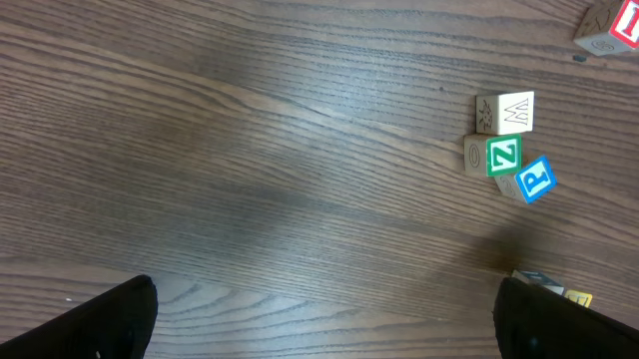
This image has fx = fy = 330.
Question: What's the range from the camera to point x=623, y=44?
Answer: 247 mm

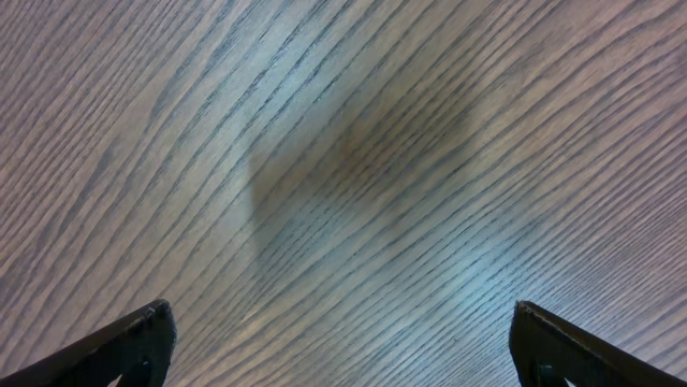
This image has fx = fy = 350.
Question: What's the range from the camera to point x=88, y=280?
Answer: 208 mm

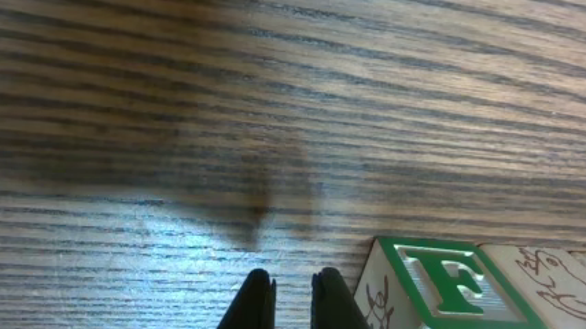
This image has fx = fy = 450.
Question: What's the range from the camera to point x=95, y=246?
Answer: 99 mm

